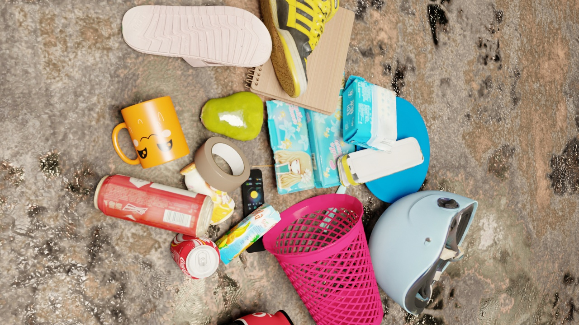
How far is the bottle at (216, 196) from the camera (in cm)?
70.2
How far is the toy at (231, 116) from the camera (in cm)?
72.3
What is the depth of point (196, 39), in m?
0.658
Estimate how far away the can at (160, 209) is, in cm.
64.0
